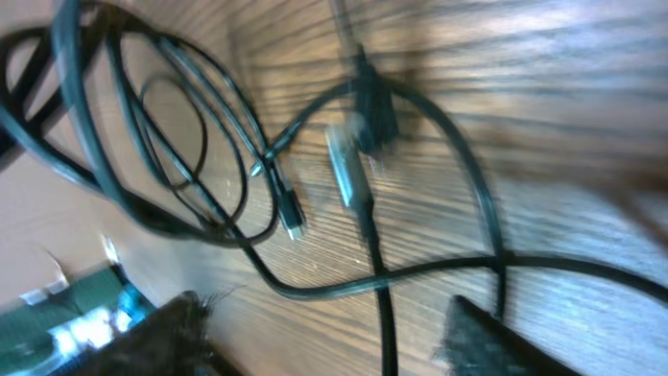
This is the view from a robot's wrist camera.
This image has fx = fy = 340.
Q: Would the spot at pixel (x=367, y=355) be more than 45 cm from the camera in this shot?
A: no
Q: What's the range from the camera to the spot at pixel (x=260, y=166)?
A: Roughly 22.1 cm from the viewpoint.
Q: how far away is the spot at pixel (x=407, y=117) from the spot at pixel (x=471, y=111)
A: My estimate is 2.6 cm.
